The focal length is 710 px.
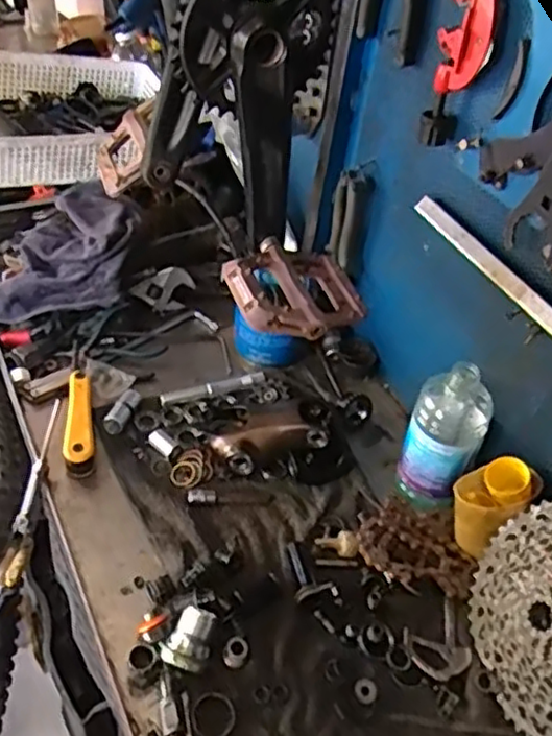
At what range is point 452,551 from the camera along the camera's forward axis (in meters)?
0.72

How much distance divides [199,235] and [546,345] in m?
0.49

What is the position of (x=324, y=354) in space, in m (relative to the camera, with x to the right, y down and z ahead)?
(0.061, -0.018, 0.902)

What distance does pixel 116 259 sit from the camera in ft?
2.88

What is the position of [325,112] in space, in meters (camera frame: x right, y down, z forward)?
(0.059, -0.308, 0.842)

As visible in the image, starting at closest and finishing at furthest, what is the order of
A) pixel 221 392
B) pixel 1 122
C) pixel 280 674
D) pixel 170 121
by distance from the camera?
pixel 170 121 → pixel 280 674 → pixel 221 392 → pixel 1 122

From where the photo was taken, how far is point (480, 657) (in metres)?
0.65

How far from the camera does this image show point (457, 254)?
70.9cm

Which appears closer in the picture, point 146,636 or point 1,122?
point 146,636

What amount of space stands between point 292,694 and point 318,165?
59.0 cm

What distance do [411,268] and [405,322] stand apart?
0.223 ft

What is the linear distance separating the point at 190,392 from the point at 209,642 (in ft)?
1.03

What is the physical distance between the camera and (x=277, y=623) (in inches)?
25.33

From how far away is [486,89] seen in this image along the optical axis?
24.76 inches

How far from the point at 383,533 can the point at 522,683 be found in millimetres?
175

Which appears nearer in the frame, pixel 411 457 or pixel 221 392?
pixel 411 457

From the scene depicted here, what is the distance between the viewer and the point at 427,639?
2.197ft

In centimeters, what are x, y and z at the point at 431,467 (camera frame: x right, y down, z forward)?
(15.8, 10.0, 73.0)

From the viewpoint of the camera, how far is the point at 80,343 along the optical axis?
2.858 feet

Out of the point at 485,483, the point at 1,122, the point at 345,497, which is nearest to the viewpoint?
the point at 485,483

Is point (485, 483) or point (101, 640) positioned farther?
point (485, 483)

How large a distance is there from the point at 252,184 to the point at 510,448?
0.36 metres

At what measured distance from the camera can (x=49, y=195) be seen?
100.4cm
